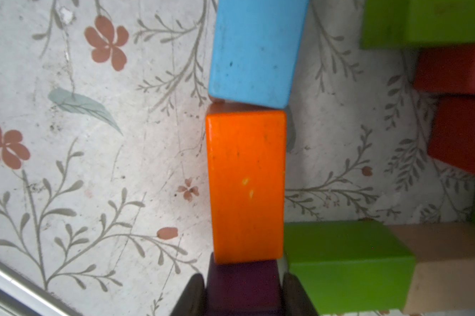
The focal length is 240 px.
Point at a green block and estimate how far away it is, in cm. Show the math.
Location: (351, 263)
Edges: (289, 269), (414, 265)
Size in pixels = sqrt((414 - 289)^2 + (269 - 265)^2) = 125 px
Actual size ≈ 5.9 cm
Depth = focal length * actual size / size in pixels = 240 * 5.9 / 125 = 11.3 cm
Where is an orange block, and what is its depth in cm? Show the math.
Location: (244, 128)
Edges: (209, 183), (284, 183)
Size in pixels = 284 - 209 = 75 px
Actual size ≈ 2.9 cm
Depth = focal length * actual size / size in pixels = 240 * 2.9 / 75 = 9.3 cm
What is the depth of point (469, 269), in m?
0.115
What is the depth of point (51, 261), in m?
0.123
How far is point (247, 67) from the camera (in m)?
0.080
